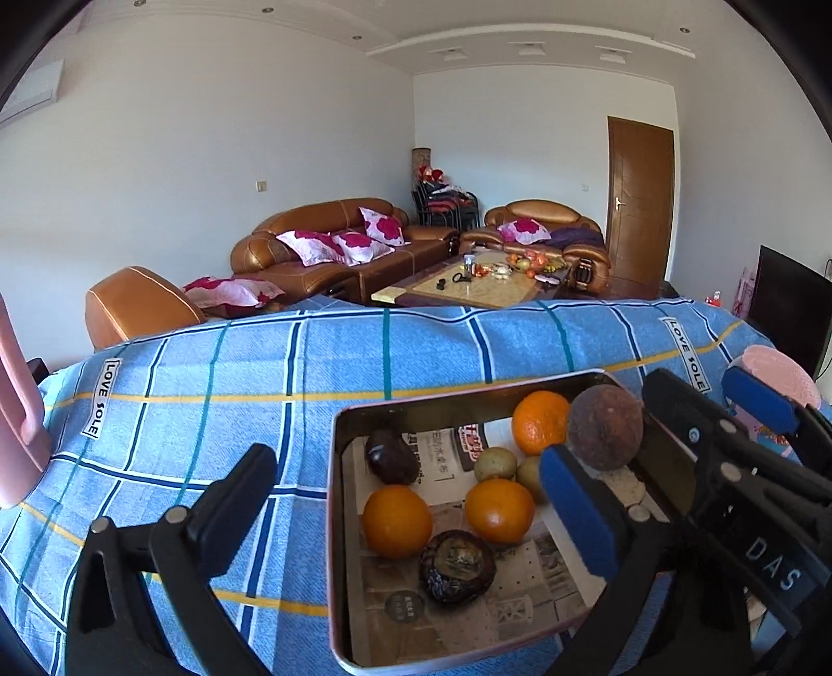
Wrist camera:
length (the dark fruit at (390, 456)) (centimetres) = 4.0
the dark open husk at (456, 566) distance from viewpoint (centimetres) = 12.0
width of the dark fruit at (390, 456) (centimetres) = 2.8
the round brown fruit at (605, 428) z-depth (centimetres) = 14.0
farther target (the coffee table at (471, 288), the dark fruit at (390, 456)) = coffee table
